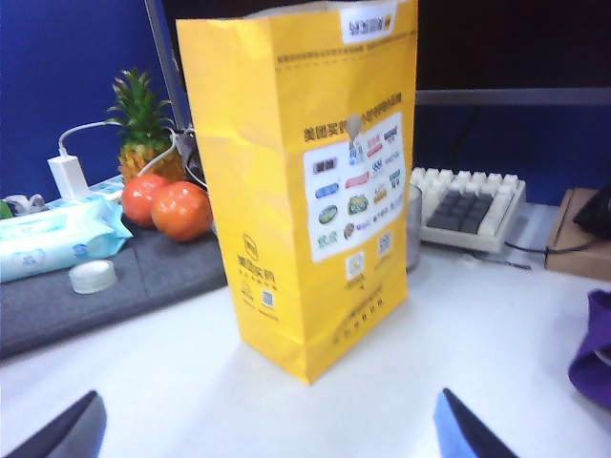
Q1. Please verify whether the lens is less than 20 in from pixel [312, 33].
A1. yep

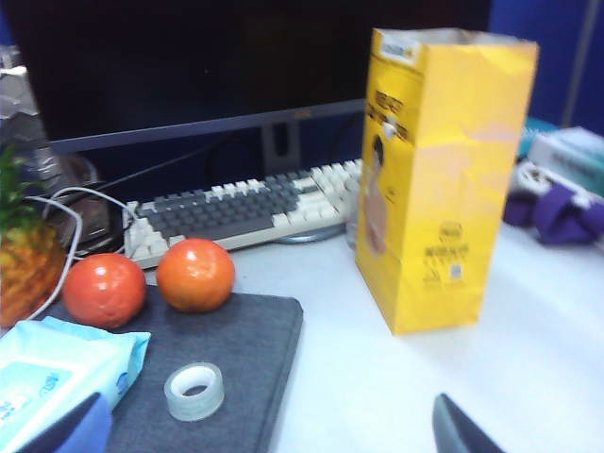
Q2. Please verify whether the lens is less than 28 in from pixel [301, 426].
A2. yep

